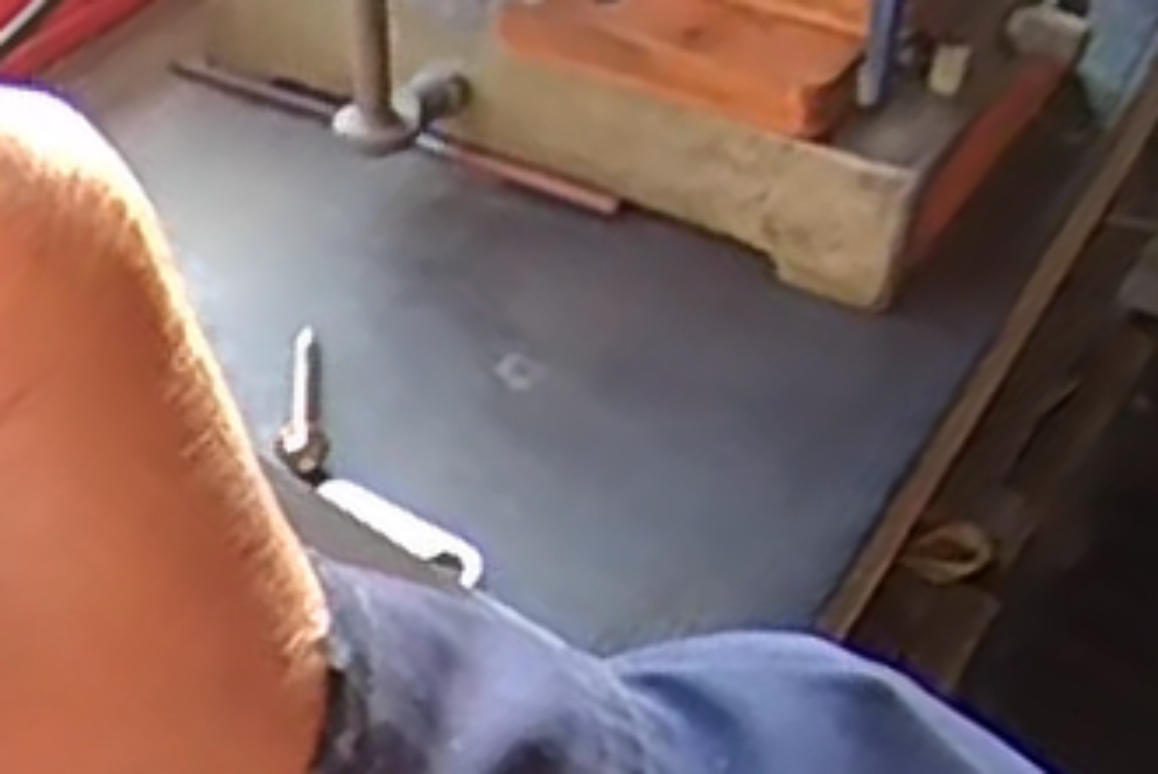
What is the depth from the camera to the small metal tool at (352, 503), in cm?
52.8
